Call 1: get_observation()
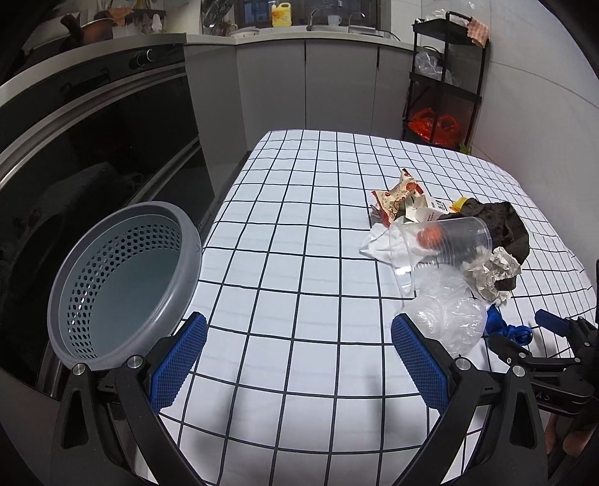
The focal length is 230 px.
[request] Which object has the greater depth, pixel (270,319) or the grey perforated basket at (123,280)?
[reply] grey perforated basket at (123,280)
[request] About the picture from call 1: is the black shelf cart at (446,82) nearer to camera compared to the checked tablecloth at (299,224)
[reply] no
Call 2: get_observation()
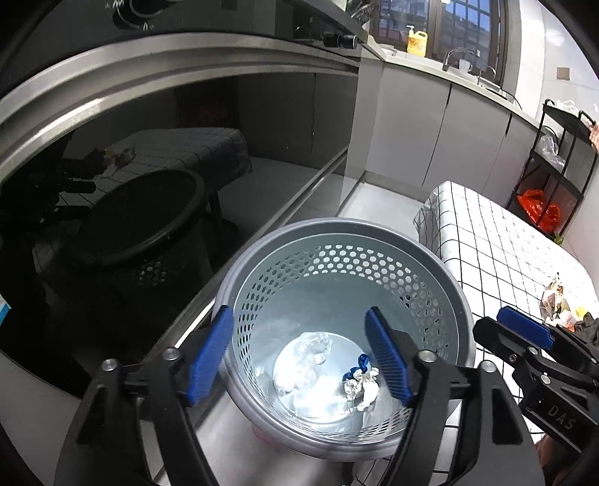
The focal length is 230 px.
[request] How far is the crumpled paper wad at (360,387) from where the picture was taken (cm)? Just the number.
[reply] 33.1
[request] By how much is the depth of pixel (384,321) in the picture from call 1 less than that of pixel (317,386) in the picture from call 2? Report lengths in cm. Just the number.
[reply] 16.7
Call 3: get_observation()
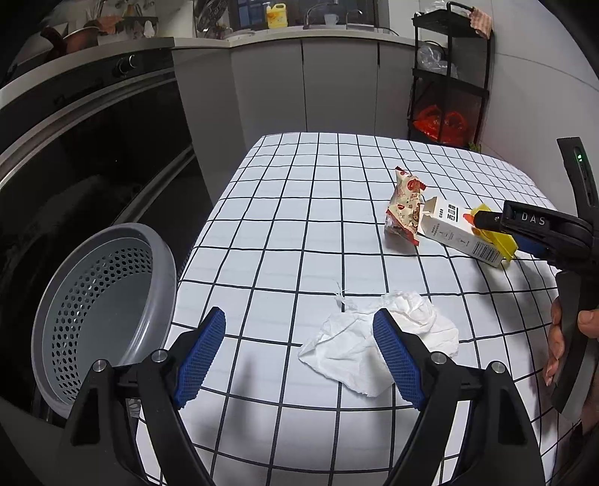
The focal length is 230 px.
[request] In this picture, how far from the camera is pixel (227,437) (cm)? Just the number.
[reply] 11.2
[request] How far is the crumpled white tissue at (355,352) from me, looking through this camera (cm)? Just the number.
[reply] 15.0
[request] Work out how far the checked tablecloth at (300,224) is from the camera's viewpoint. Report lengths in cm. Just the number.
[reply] 25.5
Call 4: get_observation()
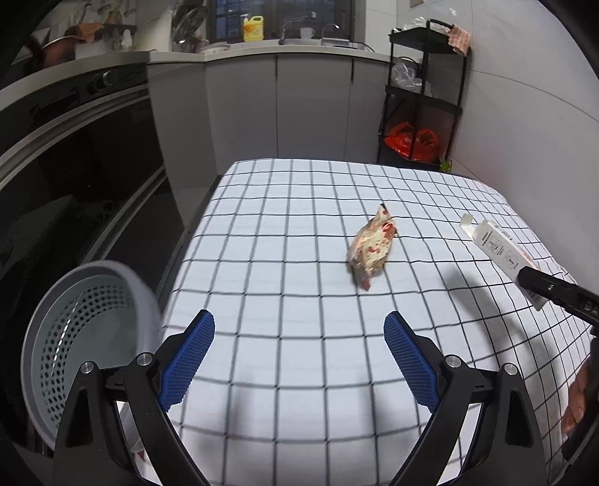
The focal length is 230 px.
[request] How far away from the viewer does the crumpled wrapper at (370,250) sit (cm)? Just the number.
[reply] 23.6
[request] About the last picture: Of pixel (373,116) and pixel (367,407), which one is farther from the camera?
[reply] pixel (373,116)
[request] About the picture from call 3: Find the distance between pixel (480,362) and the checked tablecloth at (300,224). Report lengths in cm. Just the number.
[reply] 23.0
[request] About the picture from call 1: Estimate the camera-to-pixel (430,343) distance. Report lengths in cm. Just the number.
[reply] 7.8
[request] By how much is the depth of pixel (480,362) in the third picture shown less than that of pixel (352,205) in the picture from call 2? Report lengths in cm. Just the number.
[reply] 100.7
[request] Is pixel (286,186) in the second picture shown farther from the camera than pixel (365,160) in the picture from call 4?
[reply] no
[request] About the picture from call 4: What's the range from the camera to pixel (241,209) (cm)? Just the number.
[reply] 34.3
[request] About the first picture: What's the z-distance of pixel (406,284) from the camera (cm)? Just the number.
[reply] 21.7
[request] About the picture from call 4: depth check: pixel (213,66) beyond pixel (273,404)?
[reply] yes
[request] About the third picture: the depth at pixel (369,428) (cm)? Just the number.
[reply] 11.3
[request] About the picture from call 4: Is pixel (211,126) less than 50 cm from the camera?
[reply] no
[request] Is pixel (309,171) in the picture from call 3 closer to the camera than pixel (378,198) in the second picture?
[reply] yes
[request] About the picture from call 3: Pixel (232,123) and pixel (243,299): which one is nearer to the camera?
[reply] pixel (243,299)
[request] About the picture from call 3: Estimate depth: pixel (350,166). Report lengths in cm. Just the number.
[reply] 34.9
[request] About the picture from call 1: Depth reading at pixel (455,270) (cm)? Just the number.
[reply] 21.6
